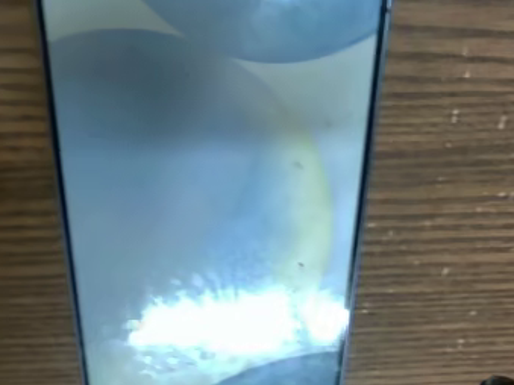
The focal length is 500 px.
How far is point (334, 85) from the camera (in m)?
0.11
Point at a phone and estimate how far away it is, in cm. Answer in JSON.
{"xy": [214, 53], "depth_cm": 10.9}
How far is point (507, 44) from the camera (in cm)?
11.7
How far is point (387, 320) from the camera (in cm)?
14.7
